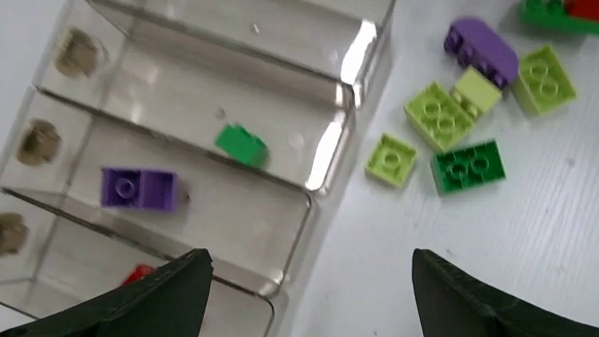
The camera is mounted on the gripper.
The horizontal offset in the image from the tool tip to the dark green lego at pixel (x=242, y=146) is 5.6cm left.
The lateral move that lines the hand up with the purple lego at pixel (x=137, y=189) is 13.8cm left.
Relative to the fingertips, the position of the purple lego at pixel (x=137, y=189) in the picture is higher.
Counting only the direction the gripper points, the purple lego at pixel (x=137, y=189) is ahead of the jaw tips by 12.9cm.
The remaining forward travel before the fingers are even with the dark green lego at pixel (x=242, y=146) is 15.2cm.
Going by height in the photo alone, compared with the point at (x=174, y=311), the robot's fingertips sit higher.
